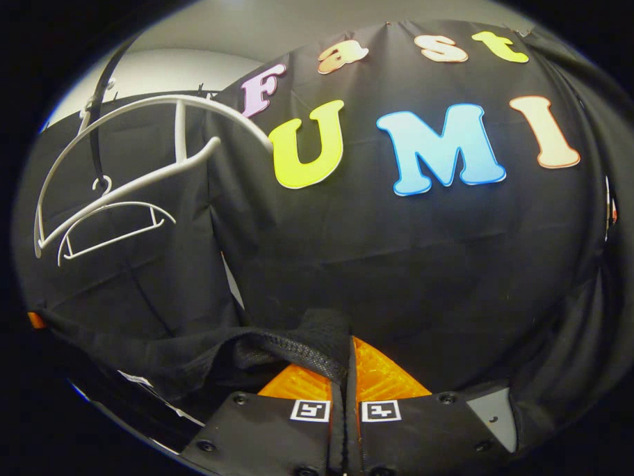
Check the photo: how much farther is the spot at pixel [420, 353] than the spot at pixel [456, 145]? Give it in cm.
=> roughly 9.6 centimetres
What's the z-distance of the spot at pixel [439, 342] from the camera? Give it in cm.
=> roughly 56.5 centimetres
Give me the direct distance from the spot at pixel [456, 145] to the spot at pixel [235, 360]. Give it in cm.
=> roughly 71.7 centimetres
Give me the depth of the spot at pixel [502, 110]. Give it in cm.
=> roughly 39.0 centimetres
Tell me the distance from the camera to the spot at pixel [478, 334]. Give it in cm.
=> roughly 49.9 centimetres
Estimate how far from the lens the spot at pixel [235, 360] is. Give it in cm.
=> roughly 11.8 centimetres
